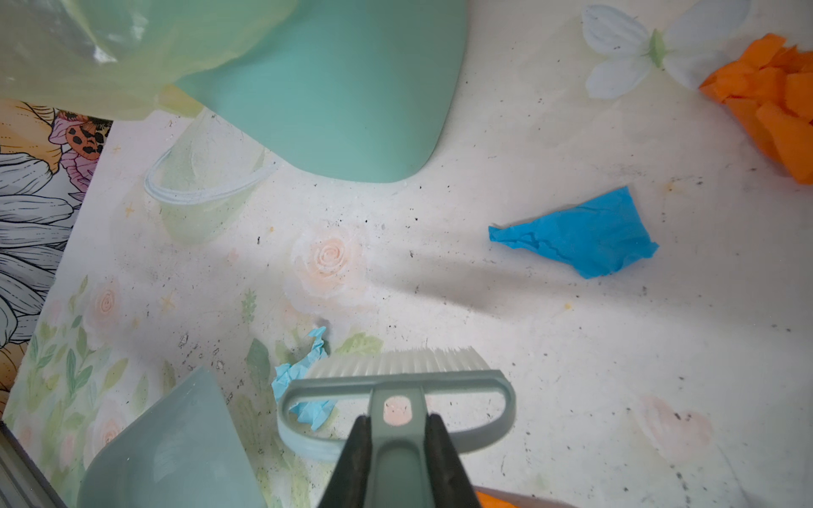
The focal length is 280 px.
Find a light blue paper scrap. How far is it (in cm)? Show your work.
Pixel: (594, 235)
Edges: (564, 210), (584, 277)
Apparent size = √((584 - 564)² + (277 - 210)²) = 70 px
True size ≈ 4.7 cm
Distance from the camera = focal length × true size / apparent size = 280 × 4.7 / 70 = 18.8 cm
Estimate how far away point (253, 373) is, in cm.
29.6
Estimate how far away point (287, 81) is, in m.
0.148
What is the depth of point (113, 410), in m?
0.367
